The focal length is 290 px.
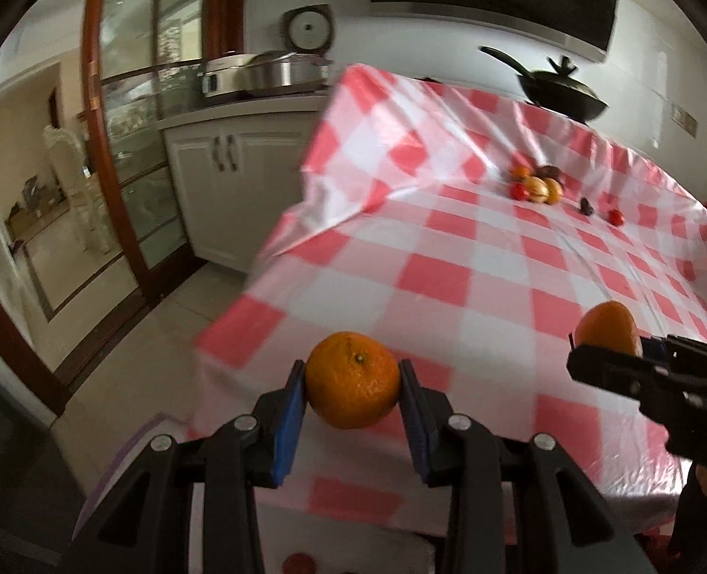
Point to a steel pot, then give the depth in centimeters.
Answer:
(271,75), 82.3 centimeters

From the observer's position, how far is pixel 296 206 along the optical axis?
26.2 centimetres

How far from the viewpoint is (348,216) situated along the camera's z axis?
288mm

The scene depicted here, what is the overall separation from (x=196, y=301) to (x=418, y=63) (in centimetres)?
141.4

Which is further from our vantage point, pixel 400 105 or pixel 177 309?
pixel 177 309

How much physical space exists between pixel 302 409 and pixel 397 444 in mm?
58

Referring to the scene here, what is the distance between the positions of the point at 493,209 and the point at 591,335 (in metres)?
0.298

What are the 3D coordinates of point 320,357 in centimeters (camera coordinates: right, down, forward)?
(-1.2, 2.6, 10.5)

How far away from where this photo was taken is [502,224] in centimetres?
32.4

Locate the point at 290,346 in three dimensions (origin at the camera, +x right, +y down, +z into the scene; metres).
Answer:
(-0.039, 0.037, 0.173)

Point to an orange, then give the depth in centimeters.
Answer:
[353, 381], 9.7 centimeters

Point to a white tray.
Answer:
(402, 566)

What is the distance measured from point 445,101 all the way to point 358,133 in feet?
1.094

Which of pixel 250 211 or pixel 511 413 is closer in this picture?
pixel 511 413

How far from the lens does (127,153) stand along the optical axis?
888mm

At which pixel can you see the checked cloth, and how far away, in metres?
(449,270), 0.240 metres

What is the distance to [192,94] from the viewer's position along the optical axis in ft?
3.512

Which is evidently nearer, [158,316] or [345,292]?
[345,292]

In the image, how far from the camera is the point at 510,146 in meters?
0.476

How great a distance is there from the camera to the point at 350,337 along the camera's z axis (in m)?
0.110

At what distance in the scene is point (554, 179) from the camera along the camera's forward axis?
42.1 centimetres
